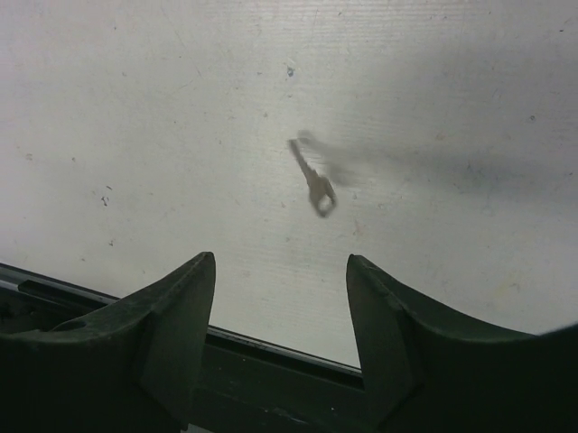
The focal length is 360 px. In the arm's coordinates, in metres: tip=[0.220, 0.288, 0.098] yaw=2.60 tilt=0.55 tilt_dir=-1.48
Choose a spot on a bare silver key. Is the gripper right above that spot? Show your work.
Bare silver key: pixel (321, 191)
Going straight down, the gripper lands at: (332, 186)
Error right in the image ≈ -0.007 m
Error up in the image ≈ -0.004 m
Image right, in the arm's axes = (cos(yaw), sin(yaw)) = (cos(2.60), sin(2.60)) = (-0.857, 0.516)
Image up, in the arm's axes = (-sin(yaw), cos(yaw)) = (-0.516, -0.857)
Move = error right * image right + error up * image up = -0.007 * (-0.857, 0.516) + (-0.004) * (-0.516, -0.857) = (0.008, 0.000) m
Target = tip + move = (0.220, 0.288) + (0.008, 0.000) = (0.228, 0.288) m
Distance to move = sqrt(0.008^2 + 0.000^2) = 0.008 m
Lined up (within 0.02 m)? 0.008 < 0.02, so yes
